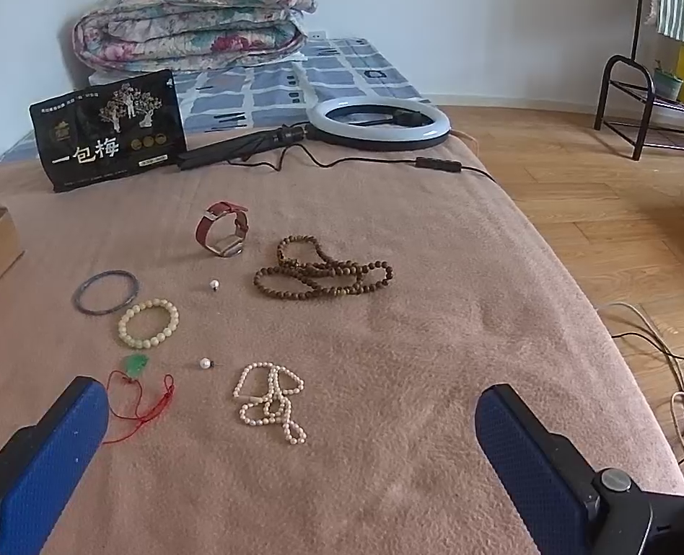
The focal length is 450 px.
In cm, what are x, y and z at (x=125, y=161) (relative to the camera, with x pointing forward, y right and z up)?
(61.1, -33.2, 17.8)

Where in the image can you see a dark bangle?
(106,293)

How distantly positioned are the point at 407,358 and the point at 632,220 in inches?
46.71

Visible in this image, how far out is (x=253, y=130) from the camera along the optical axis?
2.451 ft

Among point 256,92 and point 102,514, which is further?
point 256,92

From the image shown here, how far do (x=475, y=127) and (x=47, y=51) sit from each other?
5.098 feet

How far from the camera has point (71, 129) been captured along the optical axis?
1.812ft

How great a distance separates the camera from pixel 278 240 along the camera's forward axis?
48.9 cm

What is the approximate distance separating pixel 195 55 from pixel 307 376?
3.871ft

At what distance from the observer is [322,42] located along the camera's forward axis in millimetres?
1521

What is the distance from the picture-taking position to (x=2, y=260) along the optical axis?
424 mm

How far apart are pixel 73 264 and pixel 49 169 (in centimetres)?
23.4

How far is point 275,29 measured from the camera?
1174 millimetres

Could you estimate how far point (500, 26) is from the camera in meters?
1.638

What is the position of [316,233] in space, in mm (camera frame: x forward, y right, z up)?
(500, -29, 50)

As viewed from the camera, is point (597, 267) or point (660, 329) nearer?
point (660, 329)

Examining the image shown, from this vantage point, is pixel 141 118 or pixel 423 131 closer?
pixel 141 118

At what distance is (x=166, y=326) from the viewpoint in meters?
0.383
